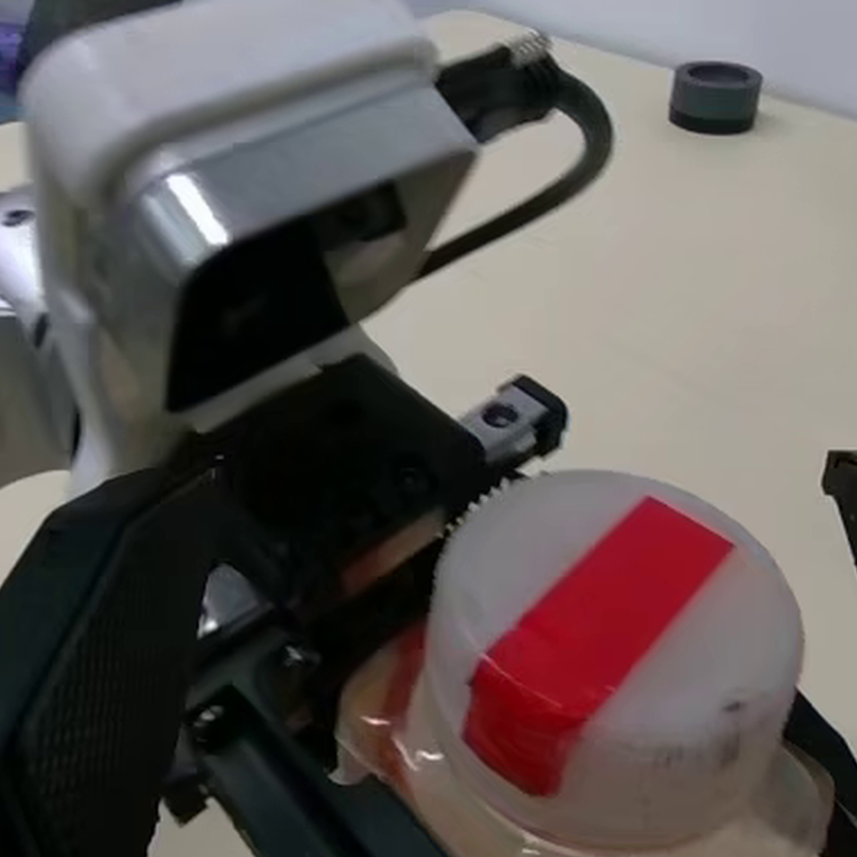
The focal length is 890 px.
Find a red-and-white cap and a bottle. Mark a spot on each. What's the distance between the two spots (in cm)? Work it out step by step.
Red-and-white cap: at (611, 650), depth ≈ 9.0 cm
Bottle: at (598, 702), depth ≈ 8.5 cm
Offset across the image ≈ 0.4 cm
Depth offset = 9.0 - 8.5 = 0.5 cm
Total distance = √(offset across the image² + depth offset²) = √(0.4² + 0.5²) = 0.6 cm
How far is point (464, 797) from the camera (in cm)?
10.1
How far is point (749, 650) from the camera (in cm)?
9.1
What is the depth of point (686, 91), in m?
0.64
